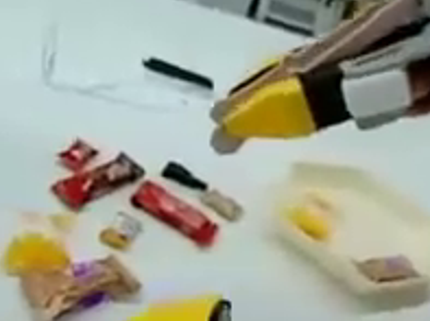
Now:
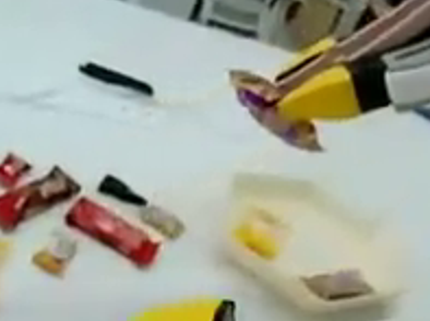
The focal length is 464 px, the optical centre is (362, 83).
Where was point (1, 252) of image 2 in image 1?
[70, 229]
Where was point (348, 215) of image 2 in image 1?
[398, 204]
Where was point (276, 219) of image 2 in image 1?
[328, 204]
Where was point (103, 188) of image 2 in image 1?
[166, 173]
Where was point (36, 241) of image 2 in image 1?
[102, 220]
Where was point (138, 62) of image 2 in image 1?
[198, 57]
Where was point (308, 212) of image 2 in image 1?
[360, 201]
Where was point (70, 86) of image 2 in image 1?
[133, 79]
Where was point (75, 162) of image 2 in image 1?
[139, 149]
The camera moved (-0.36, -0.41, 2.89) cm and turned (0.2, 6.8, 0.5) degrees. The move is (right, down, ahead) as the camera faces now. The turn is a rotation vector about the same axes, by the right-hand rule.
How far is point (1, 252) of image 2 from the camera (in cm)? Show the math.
Match in image 1: (70, 229)
Lens distortion: too large to triangulate
Depth ≈ 24.5 cm
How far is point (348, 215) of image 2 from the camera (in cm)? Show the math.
Match in image 1: (398, 204)
Lens distortion: small
Corrected for the turn = (398, 204) rotated by (-0.2, -6.8, -0.5) degrees = (344, 205)
Shift in y = 205 - 215 = -10 px
Pixels from centre = 205 - 83 = 122 px
Depth = (focal length · move down - pixels from centre · move ahead) / shift = (464 · (-0.41) - 122 · 2.89) / (-10) = (-190.24 - 352.58) / (-10) = -542.82 / (-10) = 54.3 cm
